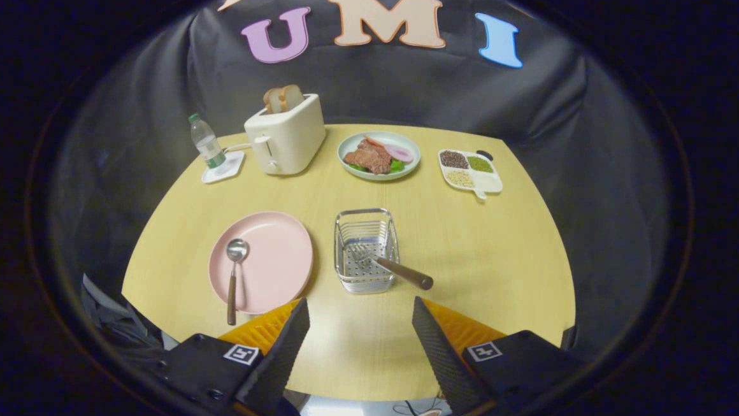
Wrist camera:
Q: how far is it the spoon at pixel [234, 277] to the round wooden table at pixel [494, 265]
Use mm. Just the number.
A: 460
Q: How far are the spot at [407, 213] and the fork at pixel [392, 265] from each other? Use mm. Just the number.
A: 216
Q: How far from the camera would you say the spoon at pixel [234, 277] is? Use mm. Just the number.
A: 277
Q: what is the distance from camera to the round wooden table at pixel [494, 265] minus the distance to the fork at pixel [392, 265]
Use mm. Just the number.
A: 118
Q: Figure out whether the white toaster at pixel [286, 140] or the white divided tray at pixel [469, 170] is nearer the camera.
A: white toaster
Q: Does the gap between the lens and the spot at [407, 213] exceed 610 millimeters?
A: no
